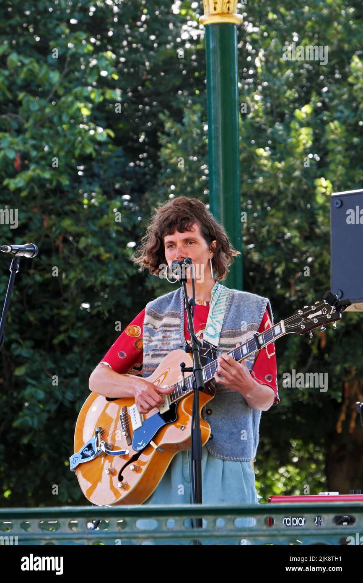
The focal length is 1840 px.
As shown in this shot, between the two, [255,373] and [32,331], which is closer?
[255,373]

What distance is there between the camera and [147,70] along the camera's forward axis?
1634 centimetres

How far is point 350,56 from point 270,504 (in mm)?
12424

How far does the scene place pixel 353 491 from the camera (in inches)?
281

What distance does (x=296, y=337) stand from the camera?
1398 centimetres

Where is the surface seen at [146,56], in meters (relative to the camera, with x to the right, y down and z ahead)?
(-0.31, -2.06, 16.14)

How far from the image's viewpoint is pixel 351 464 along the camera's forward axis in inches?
640

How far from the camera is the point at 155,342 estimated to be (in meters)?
6.57

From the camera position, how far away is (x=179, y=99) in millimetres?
15781

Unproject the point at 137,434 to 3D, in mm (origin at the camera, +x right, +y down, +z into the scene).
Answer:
(-160, 519, 6684)

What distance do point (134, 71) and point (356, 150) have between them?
118 inches

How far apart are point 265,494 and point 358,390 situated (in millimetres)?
2383

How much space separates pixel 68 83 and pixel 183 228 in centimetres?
773

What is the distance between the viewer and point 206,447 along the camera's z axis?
603cm

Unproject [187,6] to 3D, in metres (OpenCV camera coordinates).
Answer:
(0.06, -2.44, 15.77)

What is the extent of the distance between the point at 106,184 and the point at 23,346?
167cm

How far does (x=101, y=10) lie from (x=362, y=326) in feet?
12.1

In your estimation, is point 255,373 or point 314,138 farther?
point 314,138

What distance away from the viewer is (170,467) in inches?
249

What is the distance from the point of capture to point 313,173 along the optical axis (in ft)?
46.2
